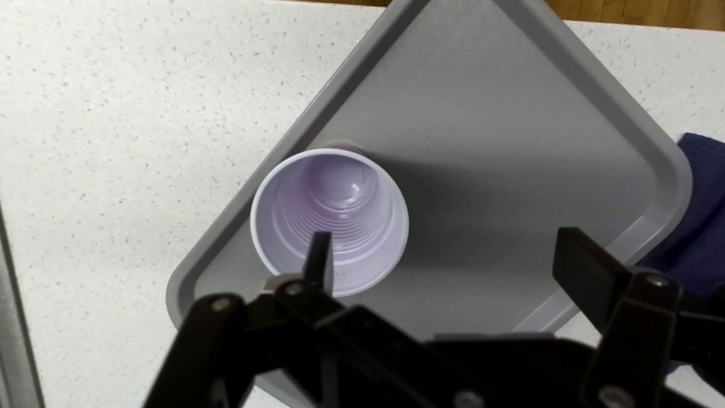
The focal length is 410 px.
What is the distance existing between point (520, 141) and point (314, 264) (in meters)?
0.270

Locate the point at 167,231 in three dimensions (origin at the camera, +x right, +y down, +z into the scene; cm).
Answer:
(-17.9, 2.9, 37.2)

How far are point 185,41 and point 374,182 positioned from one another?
0.608 feet

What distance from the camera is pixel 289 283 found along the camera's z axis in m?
0.115

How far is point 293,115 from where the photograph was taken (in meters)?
0.342

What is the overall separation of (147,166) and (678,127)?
45.2 cm

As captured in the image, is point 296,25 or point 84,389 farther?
point 84,389

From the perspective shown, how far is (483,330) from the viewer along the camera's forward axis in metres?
0.405

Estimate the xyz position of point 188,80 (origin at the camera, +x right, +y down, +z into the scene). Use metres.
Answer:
(-0.143, -0.095, 0.333)

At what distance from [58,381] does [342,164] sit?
0.372 meters

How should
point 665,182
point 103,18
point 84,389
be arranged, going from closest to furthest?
1. point 103,18
2. point 665,182
3. point 84,389

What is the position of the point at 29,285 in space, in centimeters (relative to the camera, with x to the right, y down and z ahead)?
(-31.5, 8.1, 38.7)

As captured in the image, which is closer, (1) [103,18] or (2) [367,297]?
(1) [103,18]

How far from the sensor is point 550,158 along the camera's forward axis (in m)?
0.353

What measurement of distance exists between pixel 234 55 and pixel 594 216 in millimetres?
337

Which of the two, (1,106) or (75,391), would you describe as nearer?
(1,106)

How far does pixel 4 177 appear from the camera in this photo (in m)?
0.355

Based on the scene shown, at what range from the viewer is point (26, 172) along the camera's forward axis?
354 mm

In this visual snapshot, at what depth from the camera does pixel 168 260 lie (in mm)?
381

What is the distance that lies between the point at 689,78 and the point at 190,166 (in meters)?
0.421

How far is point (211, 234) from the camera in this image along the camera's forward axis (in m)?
0.355

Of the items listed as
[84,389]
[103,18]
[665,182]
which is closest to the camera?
[103,18]

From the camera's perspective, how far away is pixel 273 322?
0.108 m
